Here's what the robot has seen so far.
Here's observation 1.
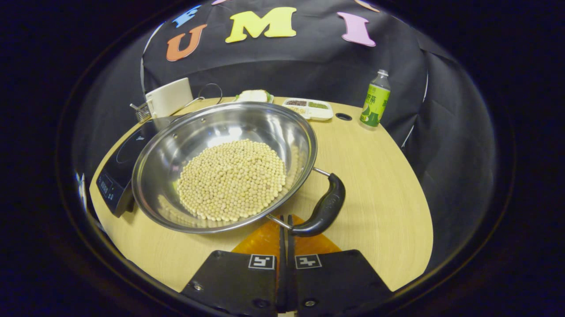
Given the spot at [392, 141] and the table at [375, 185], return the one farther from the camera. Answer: spot at [392, 141]
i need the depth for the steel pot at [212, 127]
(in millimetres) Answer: 251
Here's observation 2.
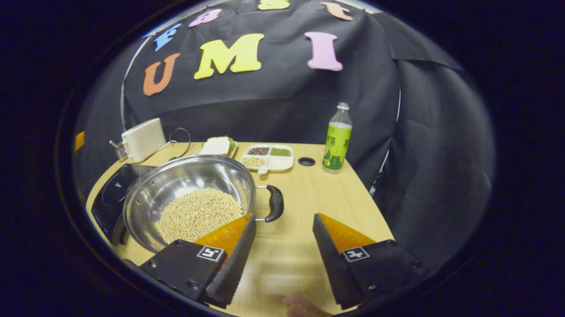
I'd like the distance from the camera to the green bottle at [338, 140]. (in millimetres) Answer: 333
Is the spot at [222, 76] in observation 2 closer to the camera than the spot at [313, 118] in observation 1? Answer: no
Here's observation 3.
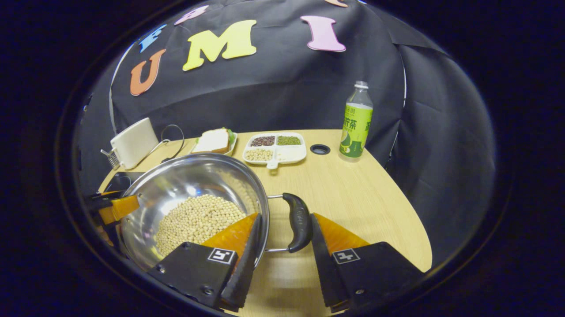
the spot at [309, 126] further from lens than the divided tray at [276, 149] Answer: yes
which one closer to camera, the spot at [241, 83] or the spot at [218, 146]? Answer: spot at [218, 146]
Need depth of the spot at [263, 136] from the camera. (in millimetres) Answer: 435
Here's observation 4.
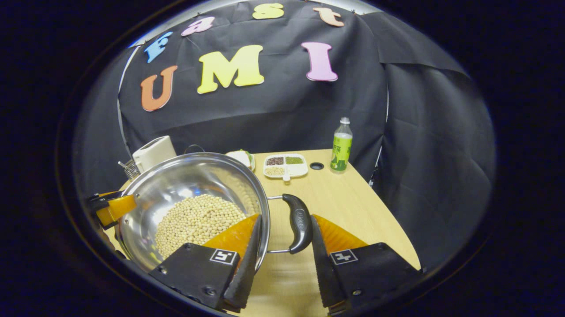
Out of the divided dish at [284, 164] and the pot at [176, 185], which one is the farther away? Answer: divided dish
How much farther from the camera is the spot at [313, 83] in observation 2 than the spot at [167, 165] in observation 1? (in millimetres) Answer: 369
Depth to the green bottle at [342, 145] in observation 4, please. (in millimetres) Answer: 426
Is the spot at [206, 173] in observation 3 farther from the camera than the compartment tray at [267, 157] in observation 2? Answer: no
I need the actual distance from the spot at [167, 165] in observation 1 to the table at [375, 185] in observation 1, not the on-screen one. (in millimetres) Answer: 370
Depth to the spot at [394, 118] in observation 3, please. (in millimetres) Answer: 546
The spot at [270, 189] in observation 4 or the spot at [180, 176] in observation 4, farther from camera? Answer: spot at [270, 189] in observation 4
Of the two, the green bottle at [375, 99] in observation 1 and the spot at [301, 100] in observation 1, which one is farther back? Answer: spot at [301, 100] in observation 1
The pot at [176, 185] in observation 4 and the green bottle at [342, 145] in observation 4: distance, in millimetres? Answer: 466
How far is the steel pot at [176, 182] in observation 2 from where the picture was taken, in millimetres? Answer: 270
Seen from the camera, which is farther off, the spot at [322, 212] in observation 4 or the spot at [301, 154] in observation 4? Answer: spot at [301, 154] in observation 4
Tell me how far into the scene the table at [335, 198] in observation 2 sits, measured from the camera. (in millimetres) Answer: 297
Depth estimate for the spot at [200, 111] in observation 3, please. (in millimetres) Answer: 544
